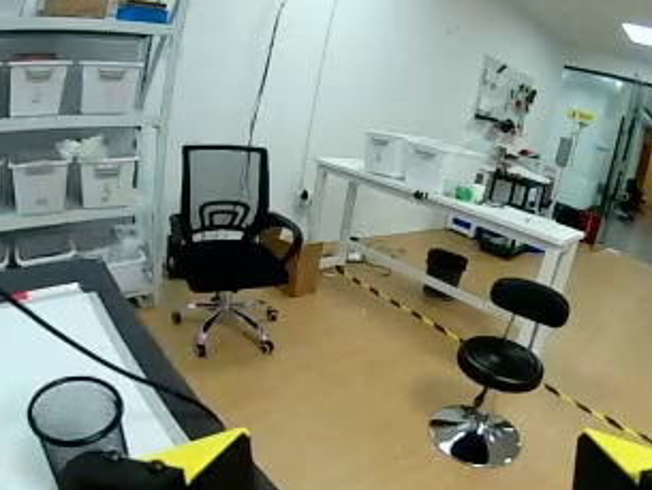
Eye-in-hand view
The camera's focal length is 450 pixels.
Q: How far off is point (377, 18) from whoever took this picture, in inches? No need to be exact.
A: ~121 in
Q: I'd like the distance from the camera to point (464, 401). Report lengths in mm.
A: ~1793 mm
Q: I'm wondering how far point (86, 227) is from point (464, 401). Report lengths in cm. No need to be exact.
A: ~203 cm
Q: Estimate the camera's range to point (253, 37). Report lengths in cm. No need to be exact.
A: ~254 cm
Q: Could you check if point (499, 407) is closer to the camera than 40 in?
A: no
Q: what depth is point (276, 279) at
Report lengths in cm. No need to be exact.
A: ~191 cm
